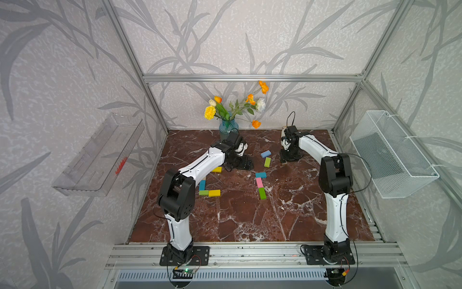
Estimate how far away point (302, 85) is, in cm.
102.4
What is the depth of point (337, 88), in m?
1.038
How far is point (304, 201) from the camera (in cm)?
91.0
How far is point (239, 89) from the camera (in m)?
1.046
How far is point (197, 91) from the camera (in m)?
1.045
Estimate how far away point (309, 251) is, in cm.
75.6
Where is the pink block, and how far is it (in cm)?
(259, 183), 96.2 cm
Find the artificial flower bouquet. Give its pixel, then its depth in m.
(216, 108), 1.009 m
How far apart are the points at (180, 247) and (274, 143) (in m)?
0.787
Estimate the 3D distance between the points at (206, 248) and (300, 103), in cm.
95.1
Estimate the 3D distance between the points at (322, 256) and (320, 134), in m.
0.738
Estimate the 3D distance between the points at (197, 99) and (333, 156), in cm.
82.8
